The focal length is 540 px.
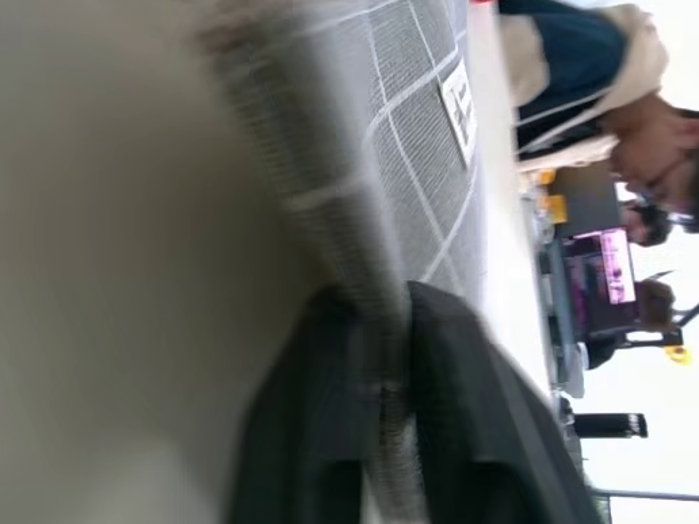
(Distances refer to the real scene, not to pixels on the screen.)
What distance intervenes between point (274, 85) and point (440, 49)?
0.345 feet

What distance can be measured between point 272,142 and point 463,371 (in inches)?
1.48

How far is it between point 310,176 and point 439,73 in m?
0.097

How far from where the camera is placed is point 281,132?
0.210 ft

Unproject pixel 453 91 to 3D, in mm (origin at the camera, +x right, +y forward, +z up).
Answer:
(31, 159, 51)

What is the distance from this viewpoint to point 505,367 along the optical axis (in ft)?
0.235

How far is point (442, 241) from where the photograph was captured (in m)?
0.131

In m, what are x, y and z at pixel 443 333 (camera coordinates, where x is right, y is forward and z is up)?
(0.013, 0.072, -0.010)

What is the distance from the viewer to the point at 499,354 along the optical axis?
0.240ft

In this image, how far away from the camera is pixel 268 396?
0.219 feet

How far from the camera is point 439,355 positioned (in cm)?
7.0

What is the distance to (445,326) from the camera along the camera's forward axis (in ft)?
0.240

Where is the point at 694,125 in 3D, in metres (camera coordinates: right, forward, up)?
(0.628, 0.976, 0.250)

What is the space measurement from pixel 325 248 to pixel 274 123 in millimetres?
19

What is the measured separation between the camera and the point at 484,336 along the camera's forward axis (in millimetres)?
75

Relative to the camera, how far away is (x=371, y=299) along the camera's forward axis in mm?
76
